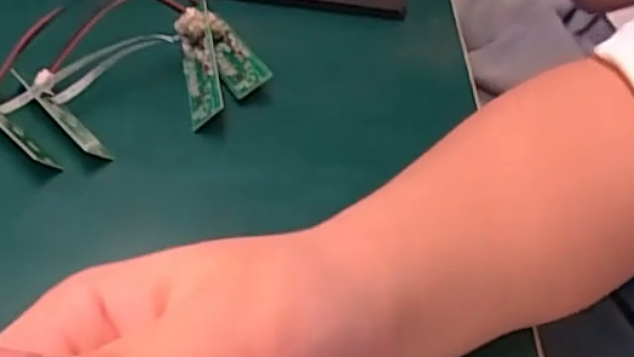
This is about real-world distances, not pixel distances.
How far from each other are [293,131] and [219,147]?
0.129 feet

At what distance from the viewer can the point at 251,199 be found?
0.338 m

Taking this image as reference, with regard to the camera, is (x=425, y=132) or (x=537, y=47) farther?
(x=537, y=47)

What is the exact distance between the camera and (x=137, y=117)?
369 mm

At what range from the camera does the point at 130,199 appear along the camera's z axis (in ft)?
1.075

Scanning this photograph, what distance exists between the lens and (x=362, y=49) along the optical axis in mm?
461

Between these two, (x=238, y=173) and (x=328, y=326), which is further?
(x=238, y=173)

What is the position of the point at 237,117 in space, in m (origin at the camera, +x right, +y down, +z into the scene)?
(-0.041, -0.030, 0.381)

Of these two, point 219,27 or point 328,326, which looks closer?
point 328,326

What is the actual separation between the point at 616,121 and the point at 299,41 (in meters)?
0.213

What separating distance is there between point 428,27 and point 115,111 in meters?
0.226

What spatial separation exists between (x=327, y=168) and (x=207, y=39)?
0.097 m

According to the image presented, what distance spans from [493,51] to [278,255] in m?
0.632

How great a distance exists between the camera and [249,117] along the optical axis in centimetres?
38.2

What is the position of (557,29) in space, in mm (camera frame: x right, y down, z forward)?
(242, -149, 789)

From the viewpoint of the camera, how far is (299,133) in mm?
378

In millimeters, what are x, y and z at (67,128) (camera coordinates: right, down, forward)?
(-119, -23, 349)

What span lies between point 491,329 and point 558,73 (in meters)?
0.131

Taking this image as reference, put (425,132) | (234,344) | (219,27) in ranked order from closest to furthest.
1. (234,344)
2. (425,132)
3. (219,27)

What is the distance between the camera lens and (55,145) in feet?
1.113

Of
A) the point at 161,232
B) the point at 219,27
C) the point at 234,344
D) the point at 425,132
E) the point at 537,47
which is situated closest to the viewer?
the point at 234,344

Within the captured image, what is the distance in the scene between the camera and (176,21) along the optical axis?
1.329 ft

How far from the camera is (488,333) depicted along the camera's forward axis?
0.805ft
